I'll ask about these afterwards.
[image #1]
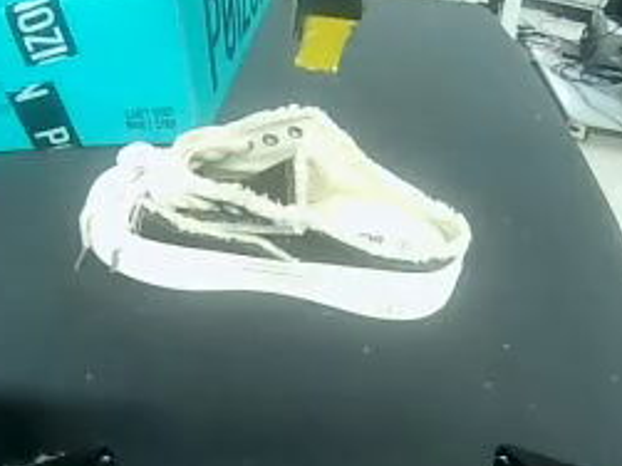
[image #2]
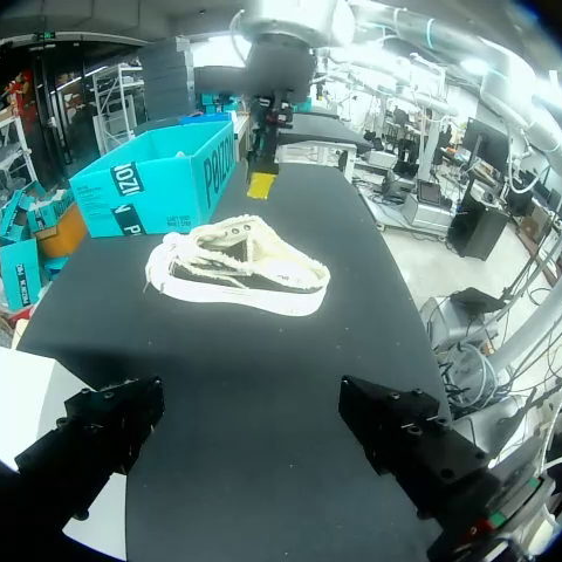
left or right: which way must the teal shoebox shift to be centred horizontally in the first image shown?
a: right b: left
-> a
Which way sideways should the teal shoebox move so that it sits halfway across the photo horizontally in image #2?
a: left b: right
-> b
